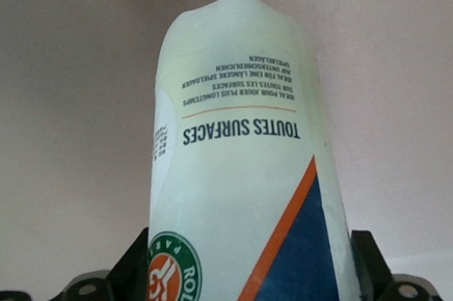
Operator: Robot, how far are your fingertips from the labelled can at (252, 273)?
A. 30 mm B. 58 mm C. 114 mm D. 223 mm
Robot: B
